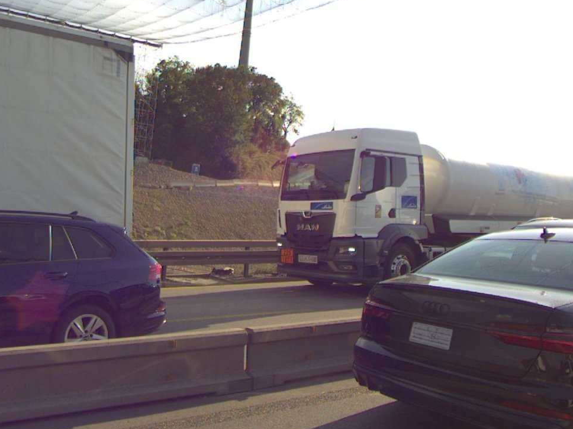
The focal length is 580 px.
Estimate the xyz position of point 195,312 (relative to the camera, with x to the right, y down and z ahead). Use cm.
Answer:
(-135, 141, 856)

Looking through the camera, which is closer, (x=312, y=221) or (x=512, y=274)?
(x=512, y=274)

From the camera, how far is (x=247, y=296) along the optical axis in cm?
1055

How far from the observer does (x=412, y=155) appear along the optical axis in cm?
1292

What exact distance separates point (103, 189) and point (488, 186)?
32.7ft

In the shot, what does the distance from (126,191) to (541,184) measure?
38.9 feet

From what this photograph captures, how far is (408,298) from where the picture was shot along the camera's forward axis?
3.42 meters

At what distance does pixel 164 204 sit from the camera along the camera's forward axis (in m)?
75.1

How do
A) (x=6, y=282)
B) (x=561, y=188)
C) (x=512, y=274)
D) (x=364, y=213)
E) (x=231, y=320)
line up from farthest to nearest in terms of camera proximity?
(x=561, y=188) > (x=364, y=213) > (x=231, y=320) > (x=6, y=282) > (x=512, y=274)

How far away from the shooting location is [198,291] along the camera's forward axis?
36.1 feet

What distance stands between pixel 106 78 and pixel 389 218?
6504 millimetres

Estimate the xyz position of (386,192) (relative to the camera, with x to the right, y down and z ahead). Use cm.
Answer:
(195, -42, 1229)

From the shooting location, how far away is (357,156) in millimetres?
11851

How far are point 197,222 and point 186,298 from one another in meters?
66.1

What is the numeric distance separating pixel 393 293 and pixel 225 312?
5.70 m

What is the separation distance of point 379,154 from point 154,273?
721 cm

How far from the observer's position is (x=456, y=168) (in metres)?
14.2

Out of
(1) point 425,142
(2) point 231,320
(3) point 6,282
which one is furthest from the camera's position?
(1) point 425,142

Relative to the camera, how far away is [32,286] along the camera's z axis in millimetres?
4891

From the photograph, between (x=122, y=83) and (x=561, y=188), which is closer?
(x=122, y=83)

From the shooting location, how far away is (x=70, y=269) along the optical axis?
5.21 metres

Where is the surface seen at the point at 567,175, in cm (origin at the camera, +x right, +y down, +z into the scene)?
(754, -101, 1757)

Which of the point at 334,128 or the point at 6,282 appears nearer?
the point at 6,282
